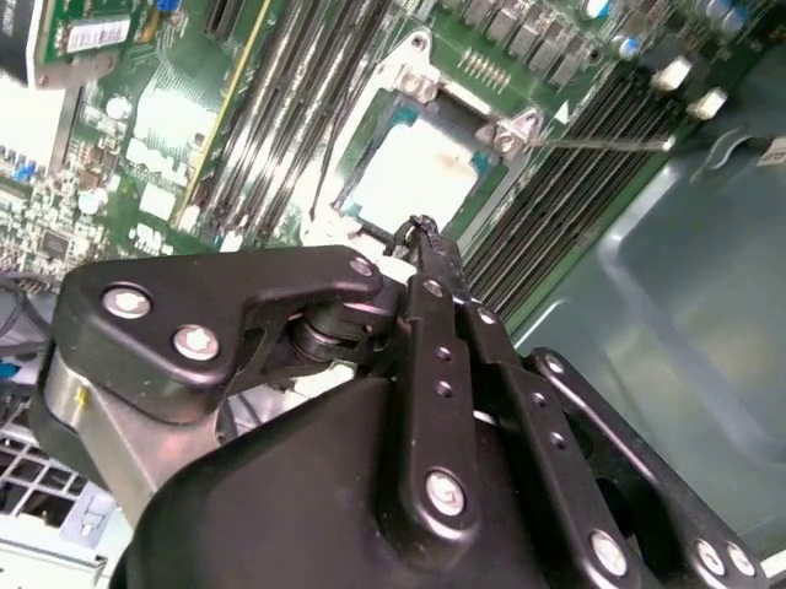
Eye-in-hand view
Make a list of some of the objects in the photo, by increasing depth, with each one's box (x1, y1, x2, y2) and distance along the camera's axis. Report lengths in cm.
green expansion card: [0, 0, 781, 279], 20.2 cm
green circuit board: [0, 0, 764, 277], 20.4 cm
black memory slot: [467, 72, 684, 319], 22.1 cm

